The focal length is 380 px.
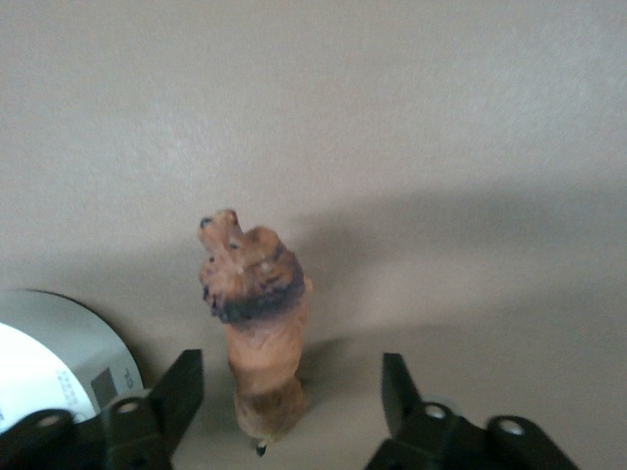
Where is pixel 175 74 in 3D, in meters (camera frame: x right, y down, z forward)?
(-0.066, -0.077, 0.177)

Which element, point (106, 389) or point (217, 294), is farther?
point (106, 389)

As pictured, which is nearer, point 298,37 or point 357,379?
point 298,37

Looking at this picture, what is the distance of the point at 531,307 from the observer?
18.4 centimetres

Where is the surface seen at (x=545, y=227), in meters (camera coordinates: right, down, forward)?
(0.108, -0.005, 0.179)

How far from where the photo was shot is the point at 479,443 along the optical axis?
0.340 ft

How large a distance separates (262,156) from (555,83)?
13.8 cm

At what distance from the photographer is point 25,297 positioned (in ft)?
0.616

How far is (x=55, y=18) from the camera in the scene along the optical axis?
6.91 inches

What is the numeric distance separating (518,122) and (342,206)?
0.089 meters

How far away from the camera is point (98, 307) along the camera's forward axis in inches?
7.69

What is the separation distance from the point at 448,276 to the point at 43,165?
0.676 feet

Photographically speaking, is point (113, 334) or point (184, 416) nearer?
point (184, 416)

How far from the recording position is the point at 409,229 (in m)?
0.182

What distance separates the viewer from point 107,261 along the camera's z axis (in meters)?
0.191

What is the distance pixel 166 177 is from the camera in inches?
7.24

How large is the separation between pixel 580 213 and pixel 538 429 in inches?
4.62

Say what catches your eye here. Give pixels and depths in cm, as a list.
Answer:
- lion statue [255, 313]: 12.2 cm
